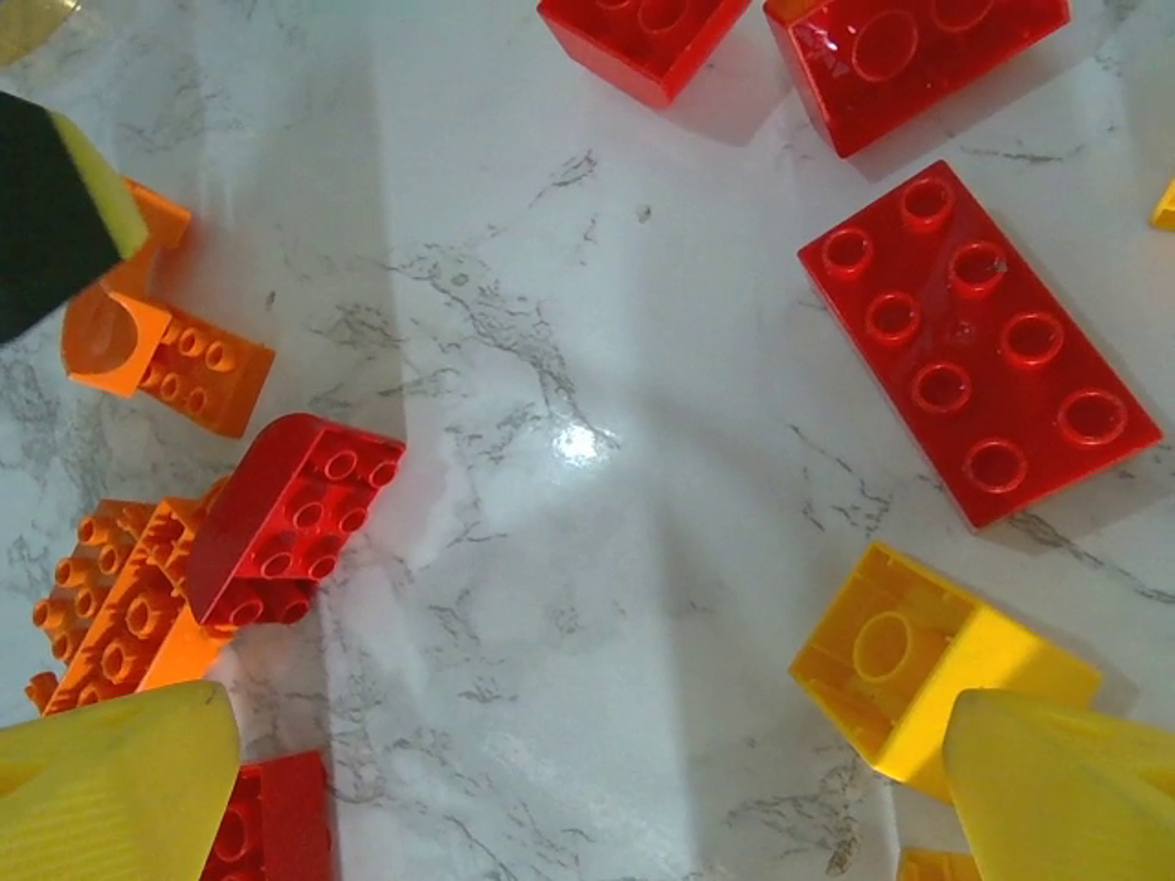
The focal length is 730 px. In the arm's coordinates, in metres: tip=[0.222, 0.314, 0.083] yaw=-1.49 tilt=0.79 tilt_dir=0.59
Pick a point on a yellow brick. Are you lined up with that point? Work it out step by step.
Yellow brick: pixel (928, 670)
Where the gripper would land if lowered straight down: (739, 685)
Offset right in the picture: about 0.039 m
Offset up in the picture: about 0.005 m
Picture right, in the arm's axes = (cos(yaw), sin(yaw)) = (cos(-1.49), sin(-1.49)) = (0.081, -0.997)
Picture up, in the arm's axes = (-sin(yaw), cos(yaw)) = (0.997, 0.081)
Move = offset right * picture right + offset up * picture up = 0.039 * (0.081, -0.997) + 0.005 * (0.997, 0.081) = (0.008, -0.038) m
Target = tip + move = (0.222, 0.314) + (0.008, -0.038) = (0.230, 0.276) m
Distance to move = sqrt(0.008^2 + (-0.038)^2) = 0.039 m
Lined up (within 0.02 m)? 0.039 >= 0.02, so no
